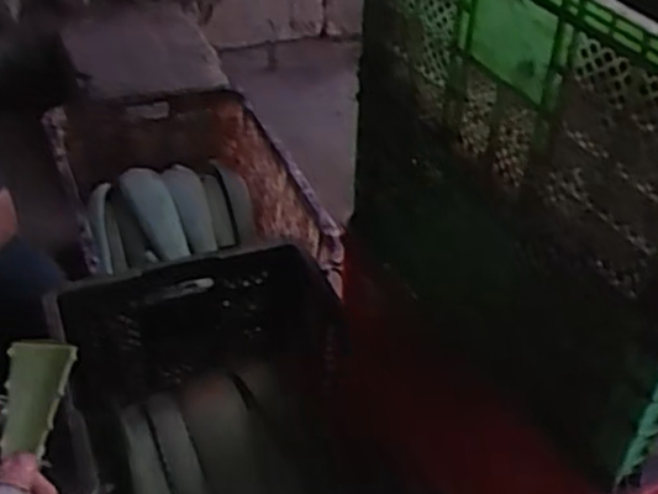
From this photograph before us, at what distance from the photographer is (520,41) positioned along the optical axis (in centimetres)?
91.8

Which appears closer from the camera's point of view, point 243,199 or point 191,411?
point 191,411

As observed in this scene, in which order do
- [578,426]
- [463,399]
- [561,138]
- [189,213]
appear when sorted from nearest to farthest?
[561,138] → [578,426] → [463,399] → [189,213]

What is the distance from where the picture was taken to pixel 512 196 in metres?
1.013

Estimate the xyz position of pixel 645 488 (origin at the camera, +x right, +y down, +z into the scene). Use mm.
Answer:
(374, 285, 982)

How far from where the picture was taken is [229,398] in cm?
136.1

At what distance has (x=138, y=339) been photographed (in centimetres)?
135.6

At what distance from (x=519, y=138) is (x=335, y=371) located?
512 millimetres

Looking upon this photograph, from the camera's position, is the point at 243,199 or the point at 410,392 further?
the point at 243,199

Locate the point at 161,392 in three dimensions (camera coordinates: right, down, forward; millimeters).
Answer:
(-274, 237, 1389)

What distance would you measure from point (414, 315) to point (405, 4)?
44.1 centimetres

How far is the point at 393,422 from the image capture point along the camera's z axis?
1215 millimetres

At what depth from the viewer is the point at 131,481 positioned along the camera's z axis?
1.276m

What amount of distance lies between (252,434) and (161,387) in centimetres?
17.9

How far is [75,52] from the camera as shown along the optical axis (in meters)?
2.475

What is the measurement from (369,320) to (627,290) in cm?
49.5

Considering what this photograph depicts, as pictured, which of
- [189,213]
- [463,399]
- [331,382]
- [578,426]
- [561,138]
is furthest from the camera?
[189,213]

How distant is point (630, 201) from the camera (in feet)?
2.715

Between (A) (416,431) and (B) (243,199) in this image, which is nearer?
(A) (416,431)

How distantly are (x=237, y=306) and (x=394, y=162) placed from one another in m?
0.361

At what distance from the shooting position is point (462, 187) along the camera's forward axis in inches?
43.69

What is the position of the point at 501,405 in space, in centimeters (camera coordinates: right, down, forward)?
(22.9, 21.1, 111.0)

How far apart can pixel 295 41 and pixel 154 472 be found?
5.889 ft
